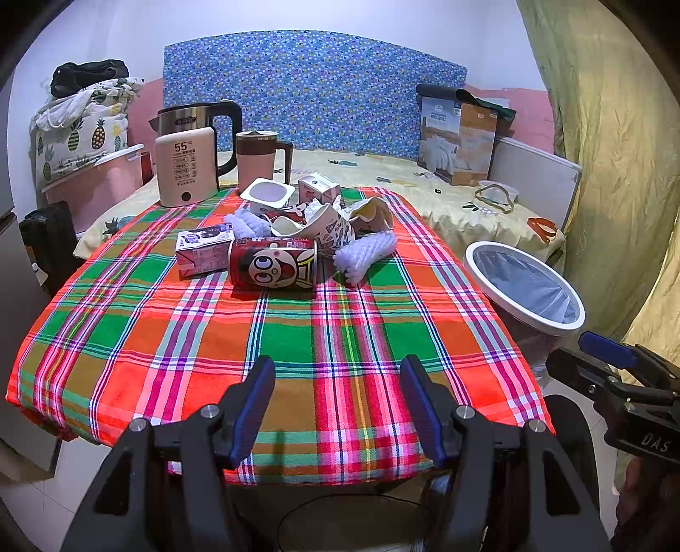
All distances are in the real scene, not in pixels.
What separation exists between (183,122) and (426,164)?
4.813ft

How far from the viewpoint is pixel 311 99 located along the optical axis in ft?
4.01

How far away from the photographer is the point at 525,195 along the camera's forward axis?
1.07m

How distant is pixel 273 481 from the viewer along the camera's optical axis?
13.0cm

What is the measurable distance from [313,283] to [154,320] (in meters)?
0.16

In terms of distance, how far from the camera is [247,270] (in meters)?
0.23

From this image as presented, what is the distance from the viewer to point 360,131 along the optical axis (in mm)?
1394

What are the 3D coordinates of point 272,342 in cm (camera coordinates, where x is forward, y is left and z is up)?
(20.7, 5.2, -4.1)

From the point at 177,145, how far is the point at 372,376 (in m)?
0.52

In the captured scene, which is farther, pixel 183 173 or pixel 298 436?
pixel 183 173

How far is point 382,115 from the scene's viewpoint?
134.3 centimetres

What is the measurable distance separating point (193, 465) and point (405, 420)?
0.483 feet

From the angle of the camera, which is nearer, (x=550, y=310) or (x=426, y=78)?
(x=550, y=310)

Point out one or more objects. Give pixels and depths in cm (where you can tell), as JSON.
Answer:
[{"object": "pink jug", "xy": [259, 164], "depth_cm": 45.9}, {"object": "red cartoon can", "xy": [272, 269], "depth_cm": 23.7}, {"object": "white-rimmed bin", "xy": [525, 287], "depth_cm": 42.5}, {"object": "purple milk carton", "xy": [203, 251], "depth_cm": 25.7}, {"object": "yellow curtain", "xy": [616, 170]}, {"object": "white warmer", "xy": [185, 168], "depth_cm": 41.3}]

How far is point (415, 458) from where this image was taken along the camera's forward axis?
0.14 meters

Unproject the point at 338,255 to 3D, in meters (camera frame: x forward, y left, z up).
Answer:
(0.268, -0.002, 0.038)

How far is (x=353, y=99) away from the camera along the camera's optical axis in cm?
126.1

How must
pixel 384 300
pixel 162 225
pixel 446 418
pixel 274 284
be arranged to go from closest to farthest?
pixel 446 418 < pixel 274 284 < pixel 384 300 < pixel 162 225
